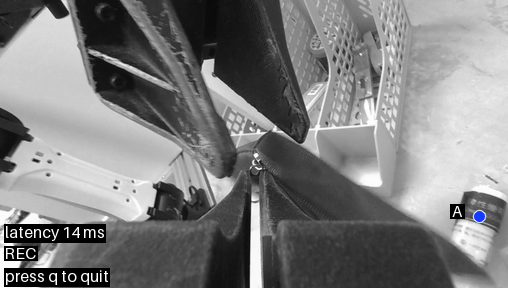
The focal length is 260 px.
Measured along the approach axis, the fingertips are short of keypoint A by 26 mm.
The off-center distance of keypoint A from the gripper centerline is 224 mm right.
